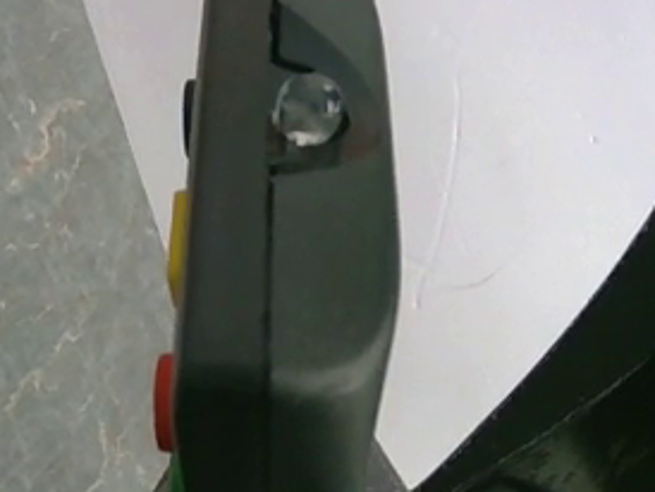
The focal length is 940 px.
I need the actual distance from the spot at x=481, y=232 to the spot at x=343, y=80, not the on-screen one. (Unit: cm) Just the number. 73.7
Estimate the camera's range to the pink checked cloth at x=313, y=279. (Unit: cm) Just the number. no pink checked cloth visible
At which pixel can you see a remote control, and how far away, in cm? x=288, y=185, 6.0 centimetres
